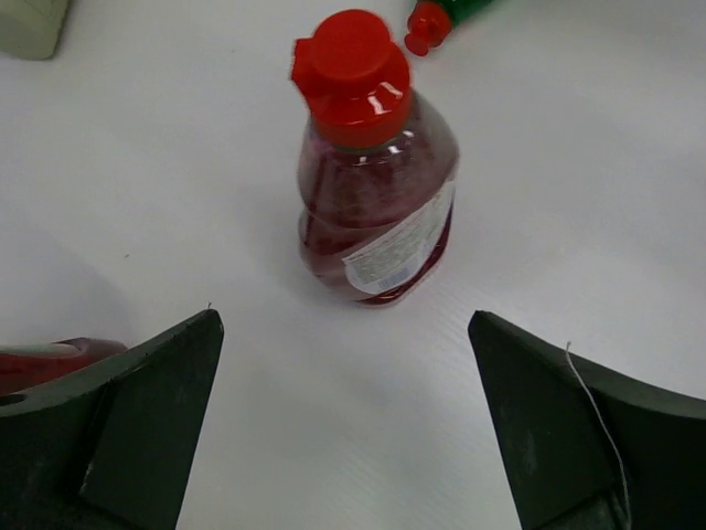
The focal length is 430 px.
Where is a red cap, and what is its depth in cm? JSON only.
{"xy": [349, 71], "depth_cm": 10.5}
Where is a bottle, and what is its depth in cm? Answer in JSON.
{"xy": [378, 160], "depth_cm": 12.9}
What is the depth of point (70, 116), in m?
0.356
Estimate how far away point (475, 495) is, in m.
0.258
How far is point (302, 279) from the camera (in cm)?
30.1
